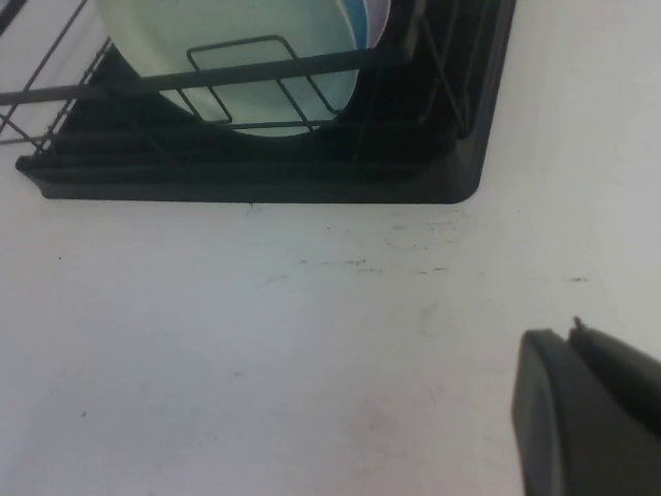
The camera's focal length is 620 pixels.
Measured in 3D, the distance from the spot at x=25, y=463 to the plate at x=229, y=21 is 340 millimeters.
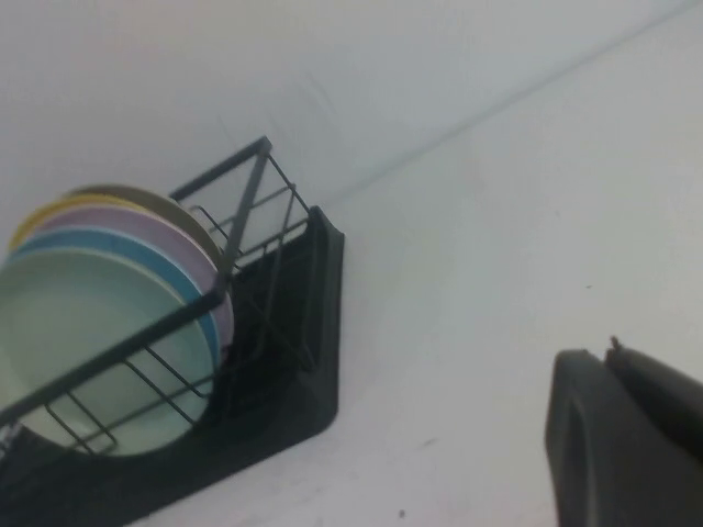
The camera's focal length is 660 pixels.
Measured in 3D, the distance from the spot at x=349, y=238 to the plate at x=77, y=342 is 293 millimeters.
